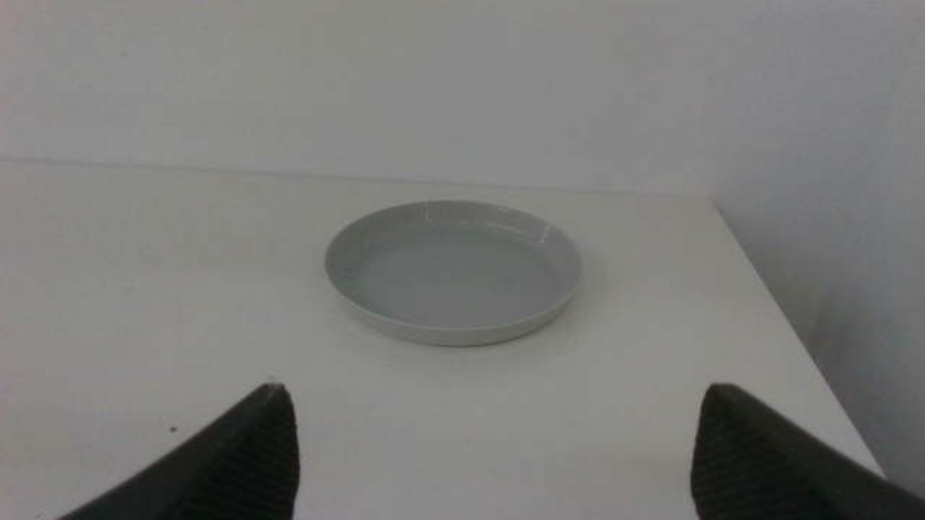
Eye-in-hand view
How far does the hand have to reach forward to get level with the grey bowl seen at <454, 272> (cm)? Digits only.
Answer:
34.6
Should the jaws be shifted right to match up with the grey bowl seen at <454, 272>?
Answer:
no
